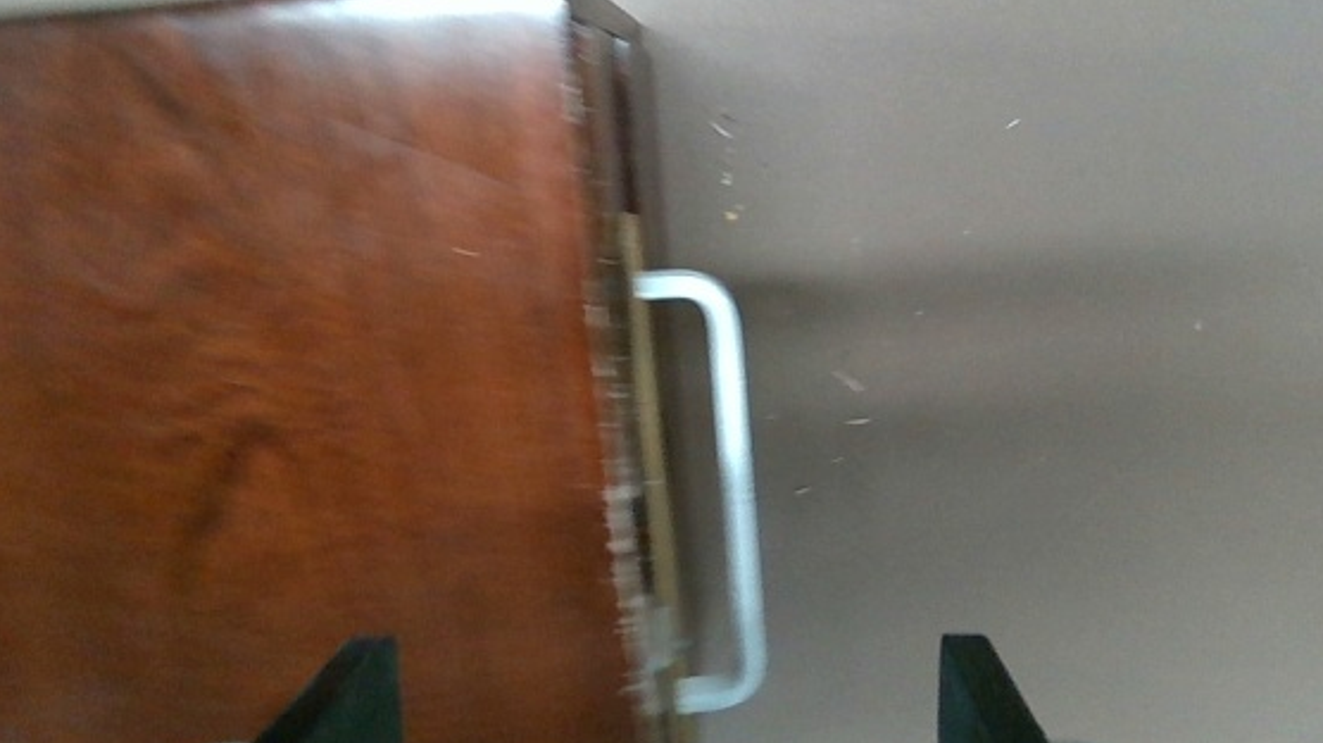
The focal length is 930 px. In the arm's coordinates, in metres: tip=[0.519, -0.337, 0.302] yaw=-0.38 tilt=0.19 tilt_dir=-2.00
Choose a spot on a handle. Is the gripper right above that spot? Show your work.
Handle: pixel (719, 308)
Spot straight below the gripper: (706, 280)
Gap right in the picture ≈ 0.009 m
Gap up in the picture ≈ 0.022 m, after correcting for the viewing angle (in raw pixels, the point is below the landing spot)
Picture right, in the arm's axes = (cos(yaw), sin(yaw)) = (cos(-0.38), sin(-0.38)) = (0.929, -0.371)
Picture up, in the arm's axes = (-sin(yaw), cos(yaw)) = (0.371, 0.929)
Move = gap right × picture right + gap up × picture up = 0.009 × (0.929, -0.371) + 0.022 × (0.371, 0.929) = (0.017, 0.017) m
New position = tip + move = (0.519, -0.337) + (0.017, 0.017) = (0.536, -0.320) m
Length of the move = √(0.017² + 0.017²) = 0.024 m
Lined up (within 0.02 m)? 0.024 ≥ 0.02, so no
